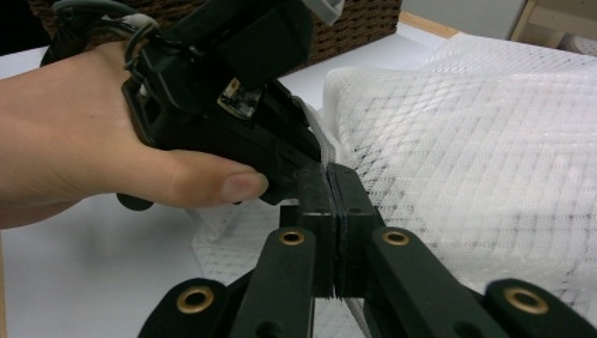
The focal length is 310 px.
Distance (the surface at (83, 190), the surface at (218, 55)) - 6 centimeters
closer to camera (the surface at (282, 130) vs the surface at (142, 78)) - the surface at (142, 78)
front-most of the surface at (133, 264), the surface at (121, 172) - the surface at (121, 172)
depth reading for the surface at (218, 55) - 9 centimeters
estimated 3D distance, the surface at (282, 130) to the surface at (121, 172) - 8 centimeters
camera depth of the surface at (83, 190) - 9 centimeters
